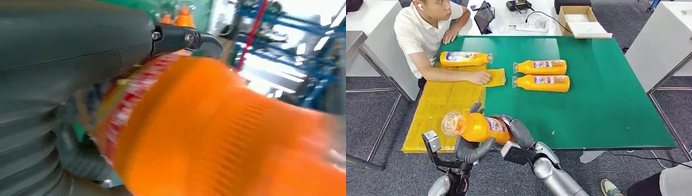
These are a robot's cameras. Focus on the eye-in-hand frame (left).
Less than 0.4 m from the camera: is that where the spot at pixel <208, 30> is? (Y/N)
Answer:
N
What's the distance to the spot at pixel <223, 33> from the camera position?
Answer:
1.049 m
